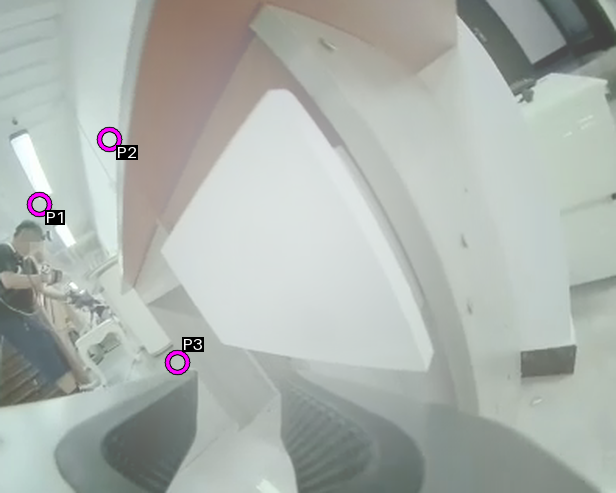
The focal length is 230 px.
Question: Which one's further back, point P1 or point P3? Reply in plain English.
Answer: Point P1 is deeper.

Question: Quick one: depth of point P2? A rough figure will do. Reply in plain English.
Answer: Somewhere near 1.1 m.

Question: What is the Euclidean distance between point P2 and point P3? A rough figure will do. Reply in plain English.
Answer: Around 1.5 m, point to point.

